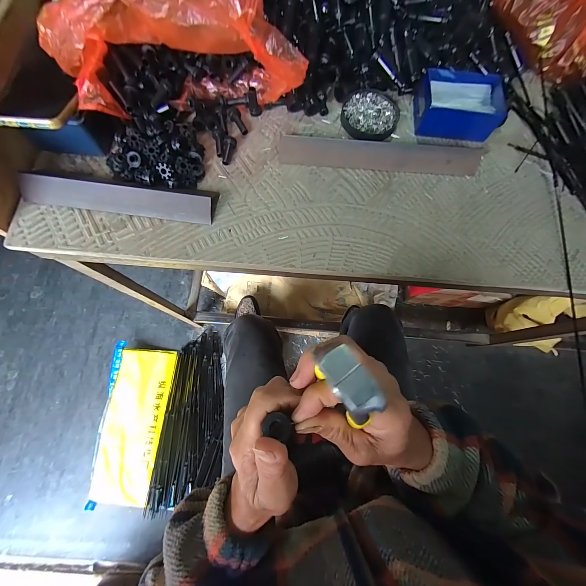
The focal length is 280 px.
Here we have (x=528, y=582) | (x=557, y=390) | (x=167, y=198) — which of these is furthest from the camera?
(x=557, y=390)

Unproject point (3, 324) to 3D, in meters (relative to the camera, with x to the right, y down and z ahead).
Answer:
(-1.199, 0.129, 1.147)

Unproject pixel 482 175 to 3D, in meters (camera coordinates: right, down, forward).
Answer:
(0.283, -0.176, 0.414)

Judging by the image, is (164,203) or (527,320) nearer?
(164,203)

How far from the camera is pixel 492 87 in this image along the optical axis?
420 mm

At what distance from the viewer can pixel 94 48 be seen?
13.07 inches

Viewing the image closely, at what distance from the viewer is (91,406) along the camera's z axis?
3.391 ft

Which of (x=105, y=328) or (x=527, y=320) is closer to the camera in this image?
(x=527, y=320)

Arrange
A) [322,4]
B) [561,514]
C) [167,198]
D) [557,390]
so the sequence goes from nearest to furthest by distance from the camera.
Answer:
[561,514] < [167,198] < [322,4] < [557,390]

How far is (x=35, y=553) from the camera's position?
93.9cm

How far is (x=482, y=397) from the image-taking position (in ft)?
3.409

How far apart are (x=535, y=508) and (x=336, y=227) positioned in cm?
33.6

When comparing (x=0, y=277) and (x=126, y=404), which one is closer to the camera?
(x=126, y=404)

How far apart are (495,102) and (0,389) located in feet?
5.527

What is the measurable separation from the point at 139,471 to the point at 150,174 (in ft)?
3.432

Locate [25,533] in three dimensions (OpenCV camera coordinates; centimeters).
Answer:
(-92.1, 82.6, 95.1)

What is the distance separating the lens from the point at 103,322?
44.81 inches

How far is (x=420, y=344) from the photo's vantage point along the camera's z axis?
111.8cm

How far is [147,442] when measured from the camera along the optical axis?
3.255ft

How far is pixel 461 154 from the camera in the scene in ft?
1.308

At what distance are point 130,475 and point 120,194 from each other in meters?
1.030

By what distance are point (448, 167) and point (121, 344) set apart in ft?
3.745

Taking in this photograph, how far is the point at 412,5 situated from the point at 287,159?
322 millimetres
